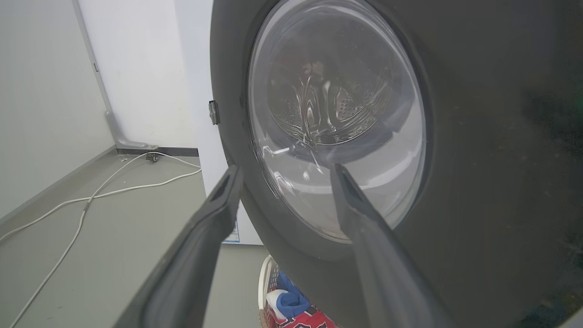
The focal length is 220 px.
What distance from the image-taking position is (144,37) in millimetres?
938

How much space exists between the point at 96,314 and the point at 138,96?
0.910 m

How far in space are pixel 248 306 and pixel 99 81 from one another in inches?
46.79

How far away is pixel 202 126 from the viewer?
49.4cm

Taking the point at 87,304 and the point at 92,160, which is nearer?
the point at 87,304

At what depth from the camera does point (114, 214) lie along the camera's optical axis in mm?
833

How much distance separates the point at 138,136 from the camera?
1170 mm

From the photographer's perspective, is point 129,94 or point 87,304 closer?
point 87,304

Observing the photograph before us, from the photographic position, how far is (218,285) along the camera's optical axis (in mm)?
598

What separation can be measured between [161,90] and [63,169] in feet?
1.728

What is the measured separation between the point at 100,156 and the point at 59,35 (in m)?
0.547

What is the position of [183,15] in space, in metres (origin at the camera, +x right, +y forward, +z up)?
(-0.190, 0.392, 0.255)

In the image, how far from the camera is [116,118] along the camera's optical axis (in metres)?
1.122

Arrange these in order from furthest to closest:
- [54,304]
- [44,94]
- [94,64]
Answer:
[94,64] → [44,94] → [54,304]

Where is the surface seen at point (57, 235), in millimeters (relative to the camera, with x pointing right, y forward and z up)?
(-803, 732, -270)

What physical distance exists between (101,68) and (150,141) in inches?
15.62

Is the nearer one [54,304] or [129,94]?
[54,304]

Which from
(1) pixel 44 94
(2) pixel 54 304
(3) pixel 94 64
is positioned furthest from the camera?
(3) pixel 94 64

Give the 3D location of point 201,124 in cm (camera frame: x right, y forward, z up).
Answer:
(-19.5, 49.1, 7.3)

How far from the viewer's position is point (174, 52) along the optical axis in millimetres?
962

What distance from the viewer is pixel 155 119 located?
3.675 ft

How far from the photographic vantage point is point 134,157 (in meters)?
1.199

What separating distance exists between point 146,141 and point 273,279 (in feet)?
3.511
